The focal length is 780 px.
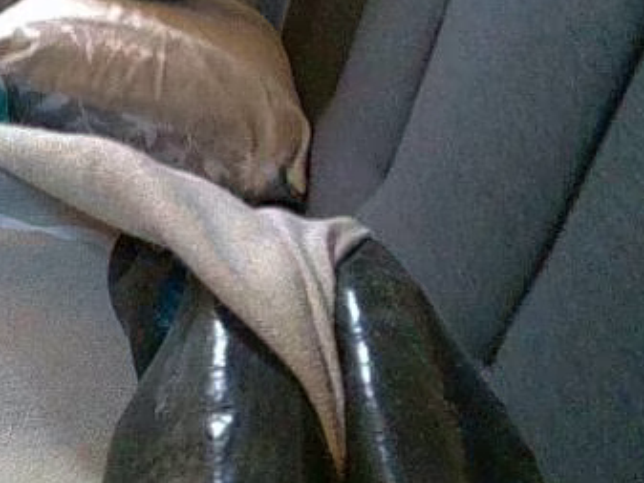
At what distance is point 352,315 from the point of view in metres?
0.070

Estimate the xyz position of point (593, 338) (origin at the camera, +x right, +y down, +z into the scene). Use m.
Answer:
(0.106, 0.038, 0.320)

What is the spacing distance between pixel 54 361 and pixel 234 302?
4.4cm

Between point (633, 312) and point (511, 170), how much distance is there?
0.451 ft

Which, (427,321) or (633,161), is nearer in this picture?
(427,321)

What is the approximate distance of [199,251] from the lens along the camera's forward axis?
0.254 feet

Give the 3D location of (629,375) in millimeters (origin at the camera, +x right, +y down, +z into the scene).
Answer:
(110, 48, 295)

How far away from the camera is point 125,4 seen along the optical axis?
84.9cm

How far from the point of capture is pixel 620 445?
0.948 feet

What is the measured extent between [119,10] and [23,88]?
15.2 cm

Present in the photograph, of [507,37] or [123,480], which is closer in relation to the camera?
[123,480]

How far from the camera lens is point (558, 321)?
345 mm

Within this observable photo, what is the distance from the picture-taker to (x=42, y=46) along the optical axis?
73.8 cm

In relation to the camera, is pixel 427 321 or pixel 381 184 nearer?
pixel 427 321

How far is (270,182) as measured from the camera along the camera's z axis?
2.651 feet

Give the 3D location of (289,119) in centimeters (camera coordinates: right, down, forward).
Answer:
(-3.7, -13.1, 81.2)

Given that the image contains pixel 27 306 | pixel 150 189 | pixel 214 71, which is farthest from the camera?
pixel 214 71

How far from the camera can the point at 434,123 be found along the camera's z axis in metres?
0.547

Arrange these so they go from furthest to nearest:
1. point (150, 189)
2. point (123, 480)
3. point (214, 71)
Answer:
1. point (214, 71)
2. point (150, 189)
3. point (123, 480)

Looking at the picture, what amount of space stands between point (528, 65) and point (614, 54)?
0.246 ft

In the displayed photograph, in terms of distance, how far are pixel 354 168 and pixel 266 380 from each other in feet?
2.095

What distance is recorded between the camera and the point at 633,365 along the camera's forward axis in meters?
0.294
